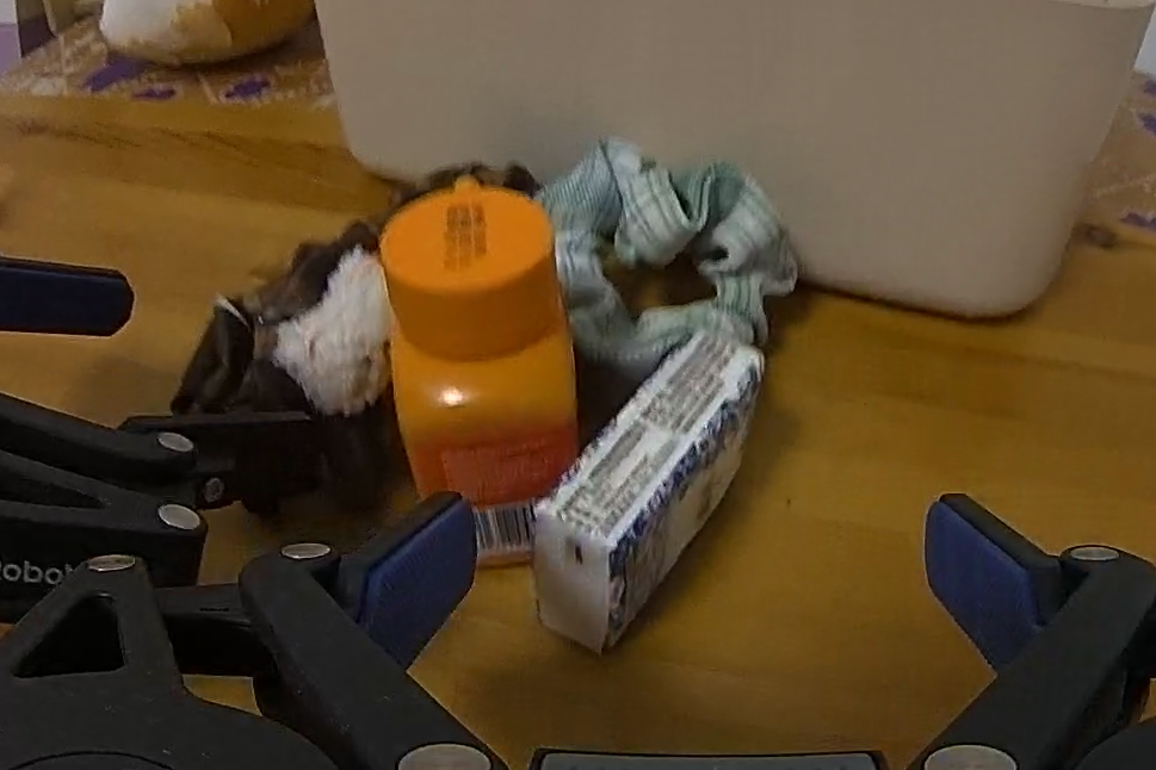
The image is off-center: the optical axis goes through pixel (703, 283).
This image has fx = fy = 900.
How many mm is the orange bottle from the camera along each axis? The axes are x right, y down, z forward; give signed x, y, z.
-45, 8, 172
